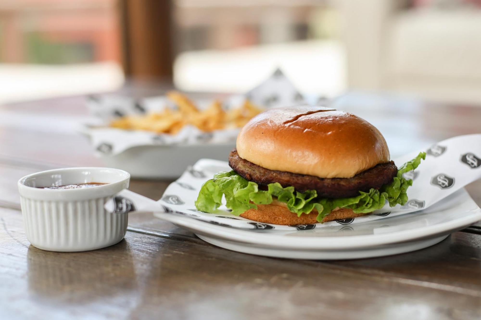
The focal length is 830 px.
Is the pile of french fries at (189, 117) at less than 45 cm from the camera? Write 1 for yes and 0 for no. 0
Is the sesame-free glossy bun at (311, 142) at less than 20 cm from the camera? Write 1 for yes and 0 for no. 0
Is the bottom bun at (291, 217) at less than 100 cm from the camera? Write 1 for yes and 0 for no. 1
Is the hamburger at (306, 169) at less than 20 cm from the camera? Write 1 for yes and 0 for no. 0
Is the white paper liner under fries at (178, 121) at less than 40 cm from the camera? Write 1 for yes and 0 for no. 0
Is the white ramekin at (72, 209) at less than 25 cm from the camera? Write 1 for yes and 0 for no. 0
